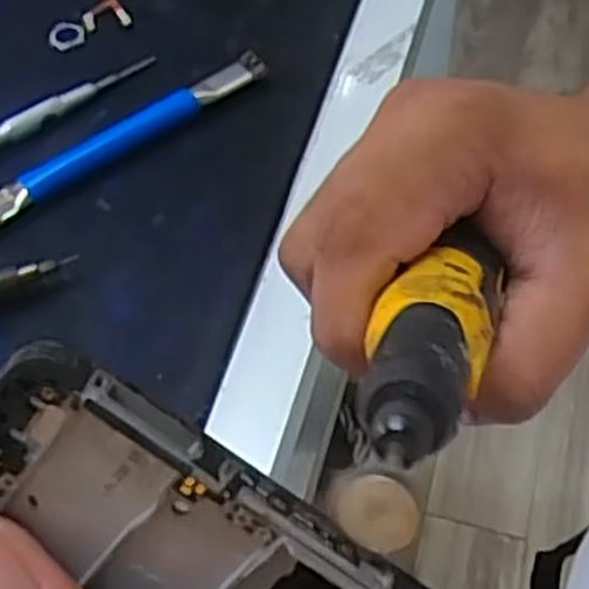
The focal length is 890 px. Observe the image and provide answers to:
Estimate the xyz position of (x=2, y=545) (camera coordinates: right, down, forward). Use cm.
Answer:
(-4.6, 3.9, 14.6)

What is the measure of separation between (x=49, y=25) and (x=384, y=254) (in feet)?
0.864

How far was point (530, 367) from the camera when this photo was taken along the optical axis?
0.692 ft

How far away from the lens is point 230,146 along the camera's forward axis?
35.8 cm

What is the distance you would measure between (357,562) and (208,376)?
0.547 feet

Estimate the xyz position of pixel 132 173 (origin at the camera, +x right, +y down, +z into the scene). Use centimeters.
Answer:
(-6.3, -4.8, 35.0)

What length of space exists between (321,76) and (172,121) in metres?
0.068

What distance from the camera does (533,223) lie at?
0.743ft

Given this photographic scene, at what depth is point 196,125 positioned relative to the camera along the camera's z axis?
36.0 cm

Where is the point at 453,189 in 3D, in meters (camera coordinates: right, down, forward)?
(0.039, -0.026, 0.216)

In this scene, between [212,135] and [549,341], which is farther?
[212,135]

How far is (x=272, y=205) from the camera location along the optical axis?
1.131 feet

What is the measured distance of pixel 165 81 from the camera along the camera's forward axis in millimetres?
383

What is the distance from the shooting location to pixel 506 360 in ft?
0.692

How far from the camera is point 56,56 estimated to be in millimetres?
395

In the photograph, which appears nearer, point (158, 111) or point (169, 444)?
point (169, 444)

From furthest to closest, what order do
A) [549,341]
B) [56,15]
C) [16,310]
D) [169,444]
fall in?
1. [56,15]
2. [16,310]
3. [549,341]
4. [169,444]

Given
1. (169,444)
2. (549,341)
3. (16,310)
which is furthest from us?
(16,310)

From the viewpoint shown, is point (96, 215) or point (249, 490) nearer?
point (249, 490)

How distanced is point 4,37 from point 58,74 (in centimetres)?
3.8

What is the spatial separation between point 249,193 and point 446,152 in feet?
0.465

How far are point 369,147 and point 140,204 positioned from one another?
13.5 centimetres

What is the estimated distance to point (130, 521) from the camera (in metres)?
0.147
